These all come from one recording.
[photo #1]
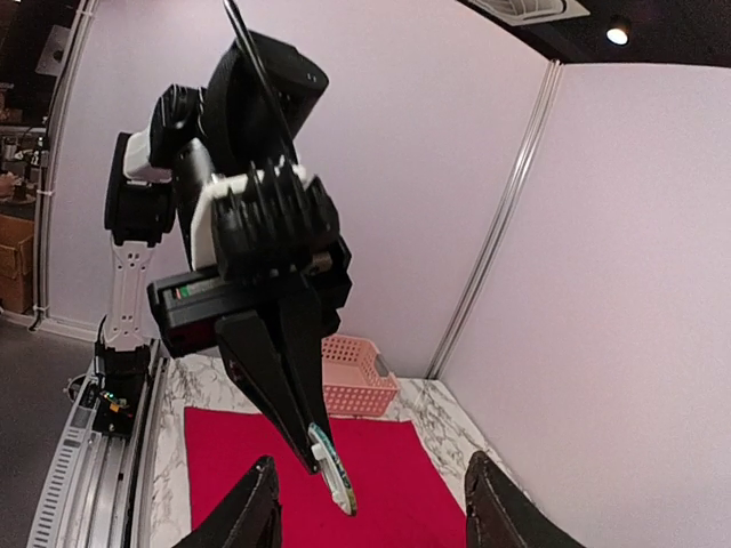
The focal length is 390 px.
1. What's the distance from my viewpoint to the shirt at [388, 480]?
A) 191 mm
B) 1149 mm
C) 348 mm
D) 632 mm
D) 632 mm
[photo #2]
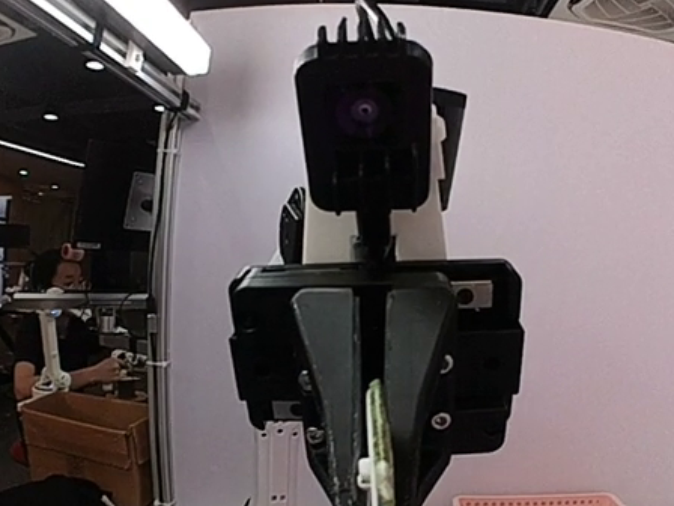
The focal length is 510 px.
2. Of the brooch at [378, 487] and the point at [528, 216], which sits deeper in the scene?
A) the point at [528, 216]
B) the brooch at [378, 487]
A) the point at [528, 216]
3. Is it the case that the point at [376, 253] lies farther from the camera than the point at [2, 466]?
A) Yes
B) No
B) No
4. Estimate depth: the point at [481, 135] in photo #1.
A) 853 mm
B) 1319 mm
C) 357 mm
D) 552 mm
A) 853 mm
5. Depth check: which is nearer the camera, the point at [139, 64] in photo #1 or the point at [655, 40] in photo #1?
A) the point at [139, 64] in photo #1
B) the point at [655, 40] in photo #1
A) the point at [139, 64] in photo #1
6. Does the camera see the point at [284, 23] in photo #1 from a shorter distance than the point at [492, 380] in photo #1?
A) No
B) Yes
B) Yes
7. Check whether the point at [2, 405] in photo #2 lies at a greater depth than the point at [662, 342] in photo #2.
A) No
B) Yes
B) Yes
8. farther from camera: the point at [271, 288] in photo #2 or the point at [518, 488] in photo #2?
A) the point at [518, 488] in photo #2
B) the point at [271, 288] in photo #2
A) the point at [518, 488] in photo #2
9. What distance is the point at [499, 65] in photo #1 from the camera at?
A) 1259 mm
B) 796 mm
B) 796 mm
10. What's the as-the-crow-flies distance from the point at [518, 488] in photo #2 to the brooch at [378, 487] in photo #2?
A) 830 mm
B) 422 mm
A) 830 mm
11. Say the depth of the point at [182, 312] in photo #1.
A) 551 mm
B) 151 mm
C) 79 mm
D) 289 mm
B) 151 mm
